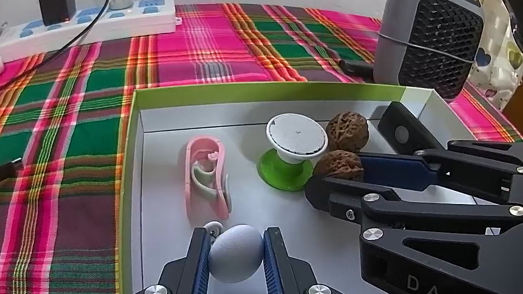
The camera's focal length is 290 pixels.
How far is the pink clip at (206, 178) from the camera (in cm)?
15.2
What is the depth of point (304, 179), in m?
0.16
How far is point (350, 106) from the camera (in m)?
0.20
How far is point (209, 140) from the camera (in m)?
0.16
